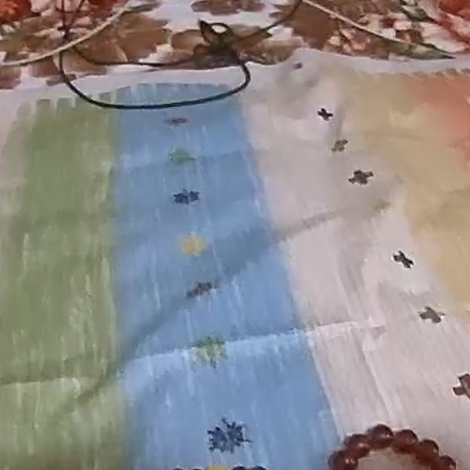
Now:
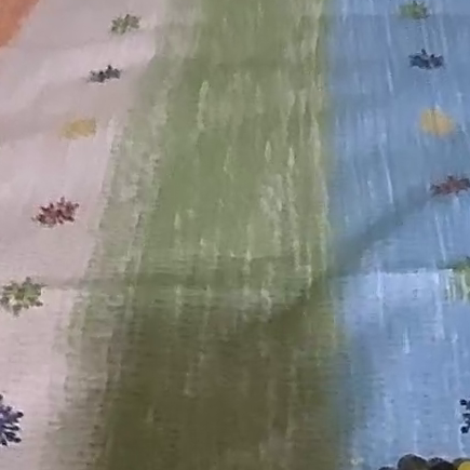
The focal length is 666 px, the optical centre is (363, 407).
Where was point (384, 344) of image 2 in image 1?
[153, 402]
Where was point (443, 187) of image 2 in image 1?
[194, 291]
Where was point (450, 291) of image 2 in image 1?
[196, 361]
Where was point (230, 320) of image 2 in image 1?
[54, 400]
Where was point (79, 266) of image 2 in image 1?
out of view
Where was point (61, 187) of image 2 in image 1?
out of view
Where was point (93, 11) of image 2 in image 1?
out of view
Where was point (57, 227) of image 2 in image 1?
out of view
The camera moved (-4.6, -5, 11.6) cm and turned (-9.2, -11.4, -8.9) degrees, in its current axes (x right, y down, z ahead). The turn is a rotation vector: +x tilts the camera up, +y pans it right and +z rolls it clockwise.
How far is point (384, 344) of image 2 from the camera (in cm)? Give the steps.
In image 1: (153, 402)
Lens distortion: too large to triangulate
Depth by eye ≈ 24.9 cm
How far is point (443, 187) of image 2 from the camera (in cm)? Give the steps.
In image 1: (194, 291)
Lens distortion: too large to triangulate
Depth by eye ≈ 29.1 cm
